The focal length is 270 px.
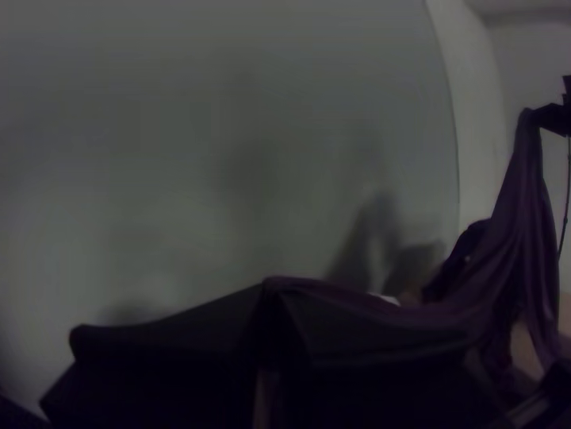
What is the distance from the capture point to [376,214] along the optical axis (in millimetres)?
817

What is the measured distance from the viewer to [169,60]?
1.576 feet

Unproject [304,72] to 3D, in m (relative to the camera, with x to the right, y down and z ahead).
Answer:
(0.052, -0.360, 0.631)

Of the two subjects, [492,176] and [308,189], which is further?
[492,176]

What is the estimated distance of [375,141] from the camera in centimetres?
77.2

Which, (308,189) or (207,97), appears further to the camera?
(308,189)

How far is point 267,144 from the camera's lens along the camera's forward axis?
615 mm

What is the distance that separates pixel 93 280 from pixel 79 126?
32.5cm

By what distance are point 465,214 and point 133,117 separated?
1.39 meters

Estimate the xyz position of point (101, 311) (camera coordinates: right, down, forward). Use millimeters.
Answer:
(-406, 214, 479)

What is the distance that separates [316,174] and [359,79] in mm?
327

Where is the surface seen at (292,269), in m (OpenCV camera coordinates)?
(0.018, 0.142, 0.699)

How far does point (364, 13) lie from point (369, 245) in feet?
2.51

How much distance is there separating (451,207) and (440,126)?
1.180 feet

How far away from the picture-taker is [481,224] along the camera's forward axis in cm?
59.2

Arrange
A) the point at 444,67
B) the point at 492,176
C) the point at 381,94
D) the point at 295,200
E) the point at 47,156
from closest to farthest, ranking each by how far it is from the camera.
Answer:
the point at 47,156 → the point at 295,200 → the point at 381,94 → the point at 444,67 → the point at 492,176

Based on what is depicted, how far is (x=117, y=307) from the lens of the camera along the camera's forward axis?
1.636ft

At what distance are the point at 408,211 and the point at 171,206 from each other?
2.489ft

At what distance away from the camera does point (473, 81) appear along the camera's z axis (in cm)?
108.3

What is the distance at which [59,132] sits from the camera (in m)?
0.39

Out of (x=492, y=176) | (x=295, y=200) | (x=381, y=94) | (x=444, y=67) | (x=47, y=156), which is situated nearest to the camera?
(x=47, y=156)

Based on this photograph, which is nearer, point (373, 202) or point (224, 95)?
point (224, 95)

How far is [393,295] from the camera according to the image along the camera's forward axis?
0.94 meters
